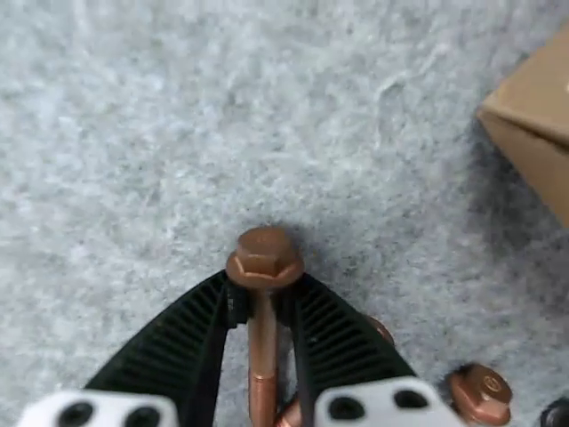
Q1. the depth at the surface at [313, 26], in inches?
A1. It's about 3.6in away.

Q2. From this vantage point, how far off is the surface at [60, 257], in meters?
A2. It's roughly 0.118m from the lens.

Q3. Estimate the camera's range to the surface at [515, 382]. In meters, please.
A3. Roughly 0.140m.

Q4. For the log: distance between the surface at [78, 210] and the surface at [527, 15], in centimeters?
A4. They're about 12.1cm apart.

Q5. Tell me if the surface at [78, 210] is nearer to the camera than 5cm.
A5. Nope

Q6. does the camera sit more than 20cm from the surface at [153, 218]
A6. Nope

